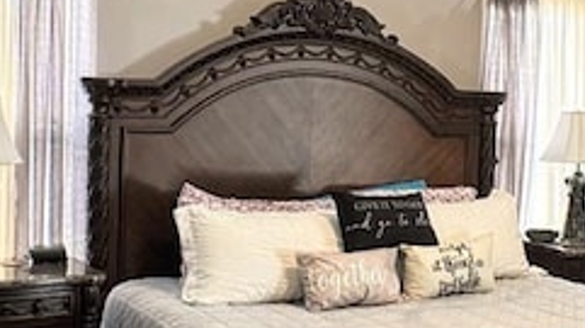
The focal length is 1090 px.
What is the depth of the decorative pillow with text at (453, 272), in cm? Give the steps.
Edges: (400, 274), (492, 262)
Real span ≈ 37.2 cm
Apparent span = √((492 − 400)² + (274 − 262)²) = 93 px
Depth = focal length × real span / apparent span = 1090 × 37.2 / 93 = 436.0 cm
